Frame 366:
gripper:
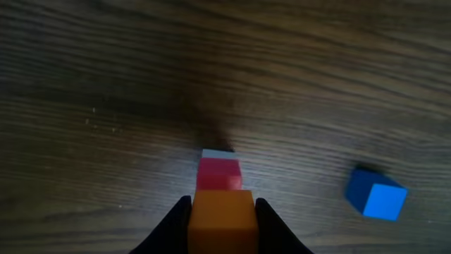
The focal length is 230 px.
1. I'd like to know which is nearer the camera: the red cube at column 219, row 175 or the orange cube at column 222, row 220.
The orange cube
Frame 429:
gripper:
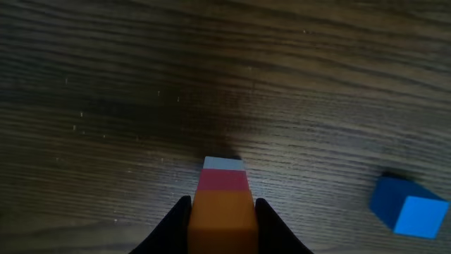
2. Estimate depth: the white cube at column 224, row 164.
14.8 centimeters
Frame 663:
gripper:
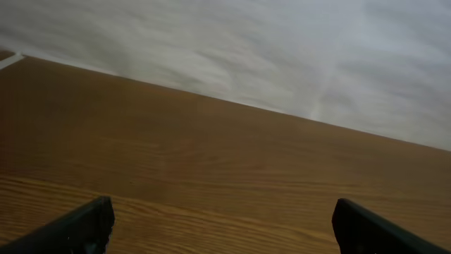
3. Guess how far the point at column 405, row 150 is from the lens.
61.9 centimeters
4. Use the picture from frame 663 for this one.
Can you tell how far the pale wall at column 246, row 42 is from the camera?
57.0 centimeters
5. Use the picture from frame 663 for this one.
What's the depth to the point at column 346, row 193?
40.6 centimeters
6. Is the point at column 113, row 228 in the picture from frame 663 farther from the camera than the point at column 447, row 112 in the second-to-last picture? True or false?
True
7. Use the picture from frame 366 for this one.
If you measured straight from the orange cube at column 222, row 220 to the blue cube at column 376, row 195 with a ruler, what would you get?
13.4 centimeters
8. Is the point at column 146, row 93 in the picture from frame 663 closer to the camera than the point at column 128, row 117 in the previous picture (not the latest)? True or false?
False
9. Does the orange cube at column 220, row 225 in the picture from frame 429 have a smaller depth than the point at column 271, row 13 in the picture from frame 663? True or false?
True
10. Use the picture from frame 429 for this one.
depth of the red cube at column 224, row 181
12.2 centimeters
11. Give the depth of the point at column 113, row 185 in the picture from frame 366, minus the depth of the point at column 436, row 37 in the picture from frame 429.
4.6 centimeters
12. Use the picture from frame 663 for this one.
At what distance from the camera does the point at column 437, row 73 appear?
58.3 centimeters
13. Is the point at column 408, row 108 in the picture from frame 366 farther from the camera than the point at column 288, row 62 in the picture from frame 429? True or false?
True
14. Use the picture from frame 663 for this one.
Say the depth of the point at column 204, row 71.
61.3 centimeters
